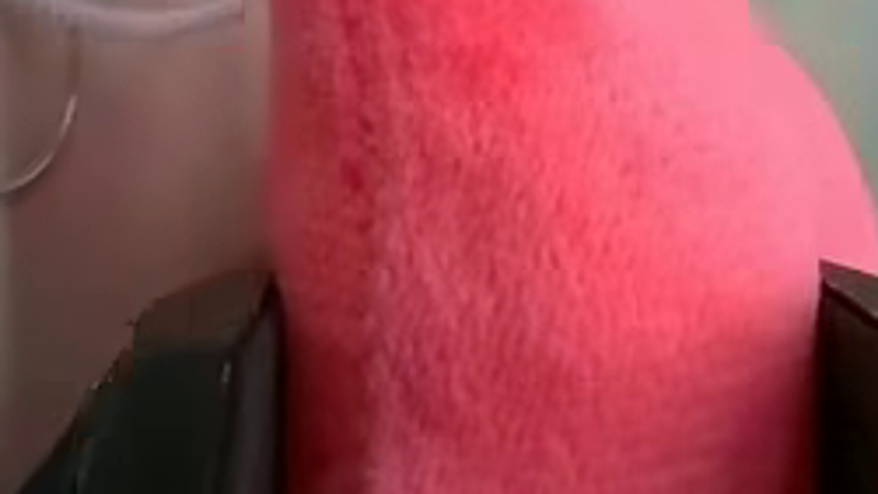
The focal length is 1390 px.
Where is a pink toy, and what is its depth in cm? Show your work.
Location: (536, 492)
Edge pixels: (290, 390), (814, 391)
Apparent span = sqrt((814 - 290)**2 + (391 - 390)**2) = 524 px
Actual span ~ 3.3 cm
Depth = focal length * actual span / apparent span = 1390 * 3.3 / 524 = 8.8 cm
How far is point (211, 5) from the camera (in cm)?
12.1
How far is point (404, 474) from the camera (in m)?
0.080
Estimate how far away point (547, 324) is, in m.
0.081
